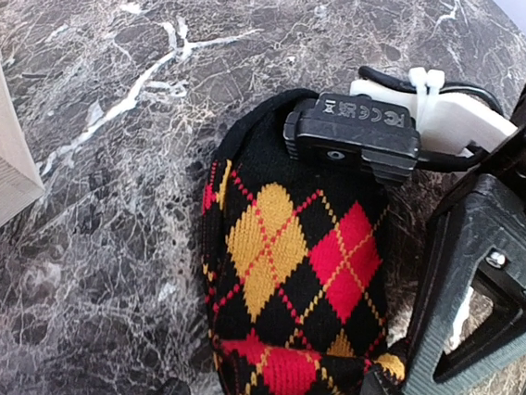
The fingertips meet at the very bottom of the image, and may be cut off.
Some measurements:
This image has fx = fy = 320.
Prompt: Tell me the sideways offset of the argyle sock relative to the end effector. Tell me briefly.
Response: Approximately 8 mm to the right.

Prompt: how much further does the gripper need to advance to be level with the argyle sock
Tell me briefly.
Response: Still 55 mm.

